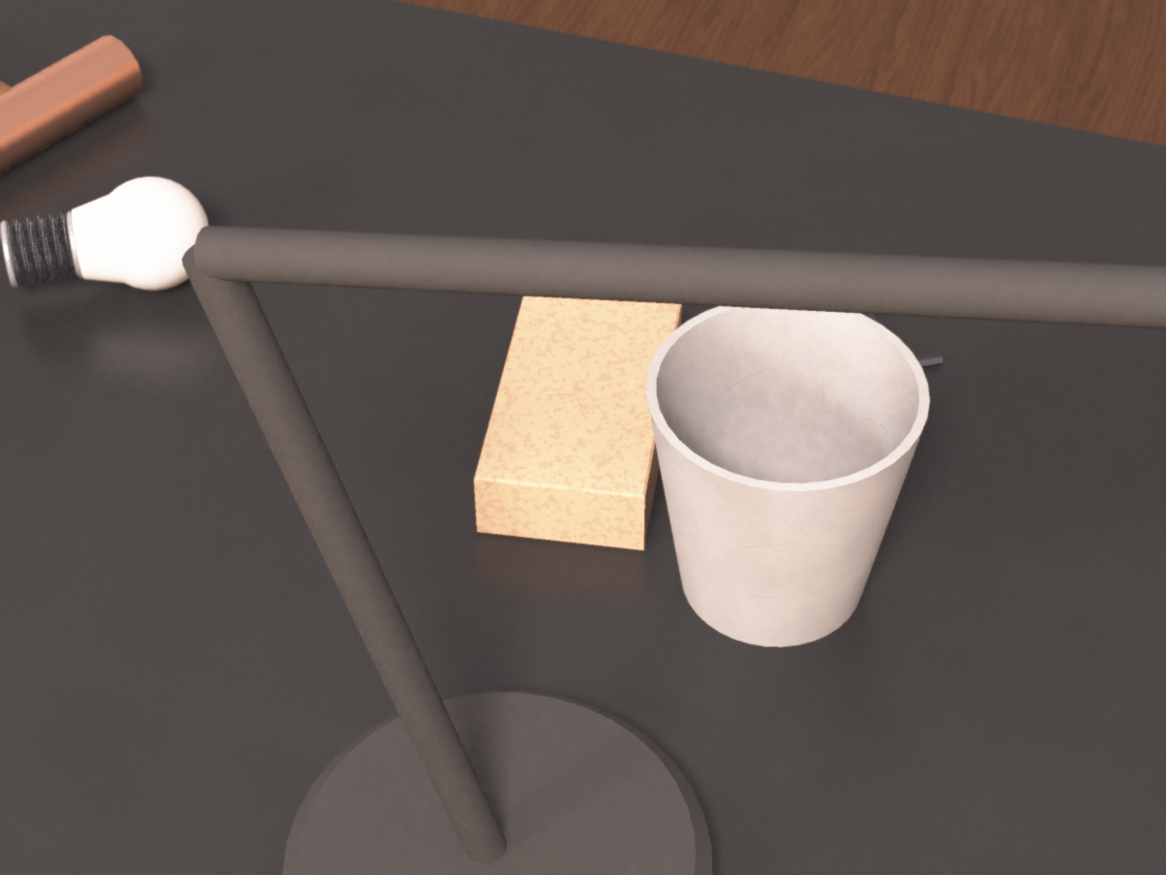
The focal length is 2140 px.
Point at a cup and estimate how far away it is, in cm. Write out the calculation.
Position in the image: (781, 430)
Edges: (661, 472), (901, 484)
Apparent size = sqrt((901 - 661)**2 + (484 - 472)**2) = 240 px
Real size ~ 7.2 cm
Depth = focal length * real size / apparent size = 2140 * 7.2 / 240 = 64.2 cm
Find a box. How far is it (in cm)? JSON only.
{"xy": [574, 424], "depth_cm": 71.5}
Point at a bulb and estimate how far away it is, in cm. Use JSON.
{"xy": [111, 238], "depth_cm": 77.9}
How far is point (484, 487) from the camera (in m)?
0.700
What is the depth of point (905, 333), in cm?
78.6
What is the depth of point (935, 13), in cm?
225.0
